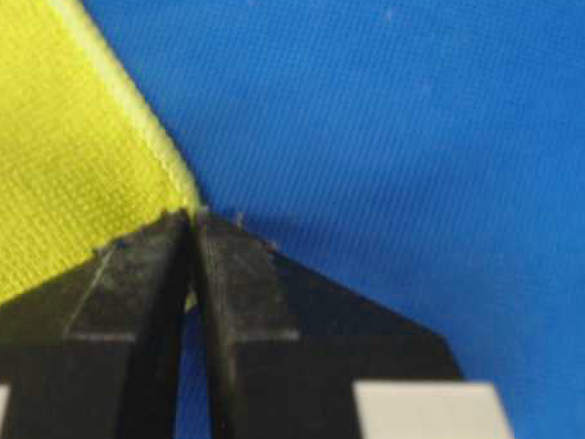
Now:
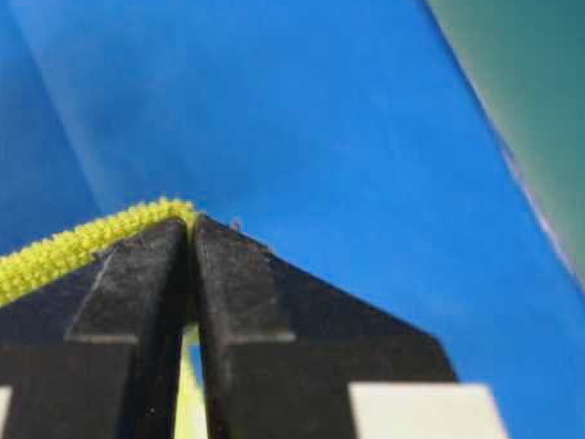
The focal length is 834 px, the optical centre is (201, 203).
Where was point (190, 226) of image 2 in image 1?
on the gripper
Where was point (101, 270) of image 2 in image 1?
on the gripper
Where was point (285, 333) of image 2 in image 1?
on the gripper
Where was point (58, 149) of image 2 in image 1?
out of view
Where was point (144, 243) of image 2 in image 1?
on the gripper
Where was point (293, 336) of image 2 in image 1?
on the gripper
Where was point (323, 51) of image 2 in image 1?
out of view
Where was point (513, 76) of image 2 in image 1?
out of view
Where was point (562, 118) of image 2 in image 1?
out of view
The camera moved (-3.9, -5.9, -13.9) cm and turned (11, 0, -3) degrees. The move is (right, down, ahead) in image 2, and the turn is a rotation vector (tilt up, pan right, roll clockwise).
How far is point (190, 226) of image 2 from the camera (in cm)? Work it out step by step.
In image 1: it moves with the camera, so can't triangulate
Depth: about 14.8 cm
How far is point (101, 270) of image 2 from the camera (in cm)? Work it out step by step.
In image 1: it moves with the camera, so can't triangulate
Depth: about 11.5 cm
